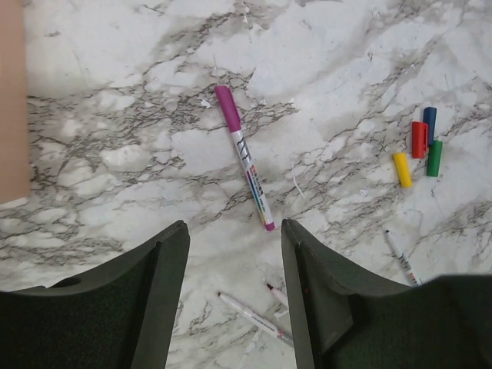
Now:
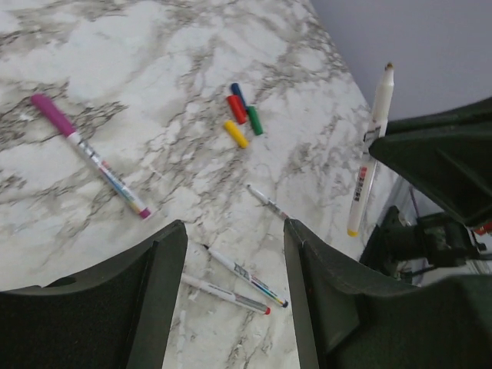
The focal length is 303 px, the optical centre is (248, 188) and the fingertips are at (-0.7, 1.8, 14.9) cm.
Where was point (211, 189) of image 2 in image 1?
[345, 221]
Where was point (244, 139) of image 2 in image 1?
[408, 176]
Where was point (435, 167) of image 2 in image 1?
out of view
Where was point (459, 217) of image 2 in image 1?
out of view
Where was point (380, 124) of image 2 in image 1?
out of view
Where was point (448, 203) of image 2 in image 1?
out of view
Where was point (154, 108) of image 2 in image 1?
[324, 118]
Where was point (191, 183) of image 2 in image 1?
[326, 208]
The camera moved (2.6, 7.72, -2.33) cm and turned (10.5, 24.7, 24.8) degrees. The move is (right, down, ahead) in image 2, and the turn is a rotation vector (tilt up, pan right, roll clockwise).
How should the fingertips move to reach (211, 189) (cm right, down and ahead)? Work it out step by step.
In image 1: (345, 221)
Lens distortion: small
Without the rotation = (345, 221) rotated by (-10.5, -24.7, -24.8) degrees = (232, 259)
Disparity in y = 259 - 189 = 70 px
Pixels from centre = 259 - 188 = 71 px
Depth = (focal length · move down - pixels from centre · move ahead) / disparity = (303 · 7.72 - 71 · (-2.33)) / 70 = (2339.16 - (-165.43)) / 70 = 2504.59 / 70 = 35.8 cm
Right of the camera = (x - centre x) · depth / focal length = (211 - 248) · 35.8 / 303 = -4.4 cm
Down from the camera = (y - centre y) · depth / focal length = (189 - 188) · 35.8 / 303 = 0.1 cm
Offset = (right, down, depth) - fingertips = (-4.4, 0.1, 35.8) - (-0.7, 1.8, 14.9) = (-3.7, -1.7, 20.9) cm
Is that point where the fingertips would close? no
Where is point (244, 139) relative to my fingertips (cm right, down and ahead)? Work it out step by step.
In image 1: (408, 176)
Lens distortion: small
Without the rotation = (408, 176) rotated by (-10.5, -24.7, -24.8) degrees = (262, 197)
Disparity in y = 197 - 139 = 58 px
Pixels from centre = 197 - 188 = 9 px
Depth = (focal length · move down - pixels from centre · move ahead) / disparity = (303 · 7.72 - 9 · (-2.33)) / 58 = (2339.16 - (-20.97)) / 58 = 2360.13 / 58 = 40.7 cm
Right of the camera ≈ -0.7 cm
Down from the camera ≈ -6.6 cm
Offset = (right, down, depth) - fingertips = (-0.7, -6.6, 40.7) - (-0.7, 1.8, 14.9) = (0.0, -8.4, 25.8) cm
Is that point where the fingertips would close? no
